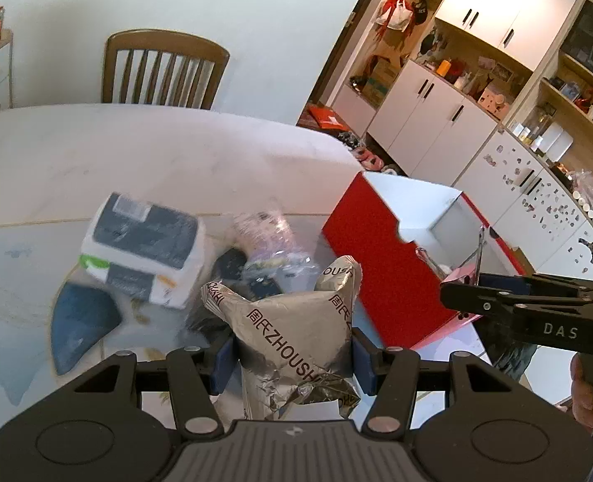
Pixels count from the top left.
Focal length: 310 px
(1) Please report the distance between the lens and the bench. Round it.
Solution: no bench visible
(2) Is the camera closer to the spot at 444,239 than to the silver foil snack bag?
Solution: no
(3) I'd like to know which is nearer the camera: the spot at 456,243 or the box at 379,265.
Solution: the box at 379,265
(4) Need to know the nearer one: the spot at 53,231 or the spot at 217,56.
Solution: the spot at 53,231
